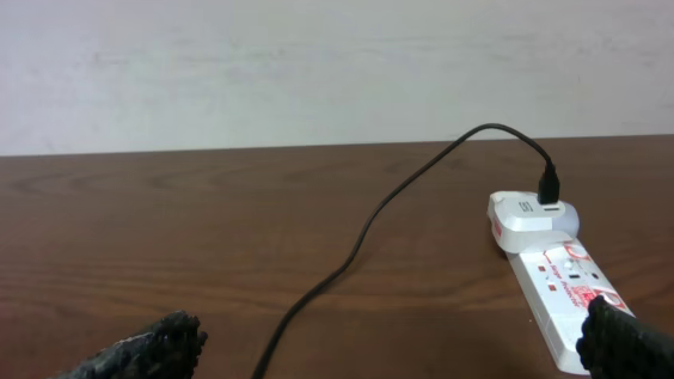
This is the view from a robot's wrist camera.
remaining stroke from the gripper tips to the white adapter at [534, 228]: 218 mm.
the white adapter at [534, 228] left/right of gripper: Right.
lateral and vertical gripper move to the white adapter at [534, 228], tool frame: Right by 130 mm; down by 86 mm.
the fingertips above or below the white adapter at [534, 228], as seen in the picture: Below.
